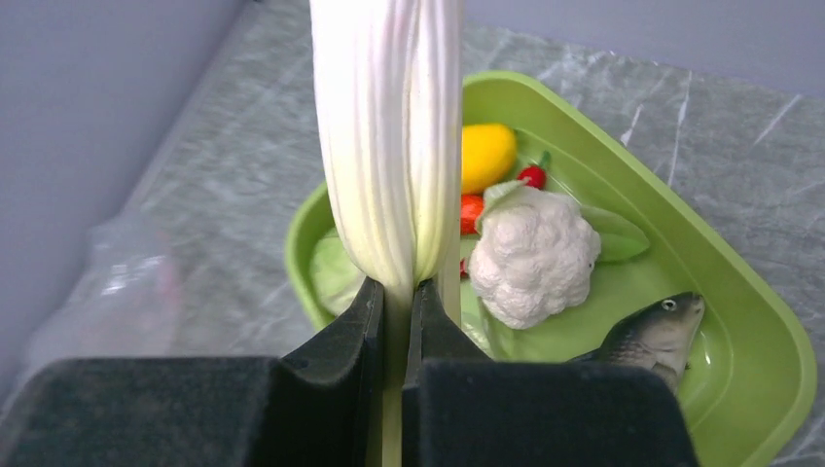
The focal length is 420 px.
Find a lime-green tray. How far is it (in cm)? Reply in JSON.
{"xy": [748, 383], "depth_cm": 30.1}
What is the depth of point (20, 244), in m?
0.48
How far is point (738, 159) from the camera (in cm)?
38.1
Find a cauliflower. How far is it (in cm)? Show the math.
Pixel: (537, 250)
Edges: (477, 294), (585, 220)
Size in the image = sqrt((585 - 477)**2 + (294 - 220)**2) = 131 px
True size ~ 10.1 cm
Depth = focal length * true size / size in the image = 420 * 10.1 / 131 = 32.4 cm
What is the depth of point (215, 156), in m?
0.53
